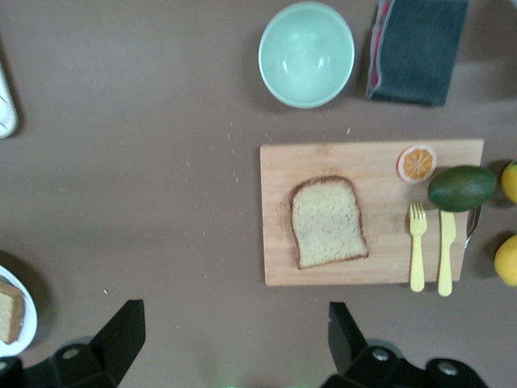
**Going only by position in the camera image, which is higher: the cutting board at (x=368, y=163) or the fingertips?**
the cutting board at (x=368, y=163)

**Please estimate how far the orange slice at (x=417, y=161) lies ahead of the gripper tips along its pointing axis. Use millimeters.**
301

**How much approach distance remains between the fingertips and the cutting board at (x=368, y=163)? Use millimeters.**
309

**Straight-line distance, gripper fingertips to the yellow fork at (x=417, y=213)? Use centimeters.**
40.4

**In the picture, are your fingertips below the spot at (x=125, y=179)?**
yes

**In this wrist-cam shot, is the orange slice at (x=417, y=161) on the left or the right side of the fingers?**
right

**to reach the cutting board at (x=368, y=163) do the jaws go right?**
yes

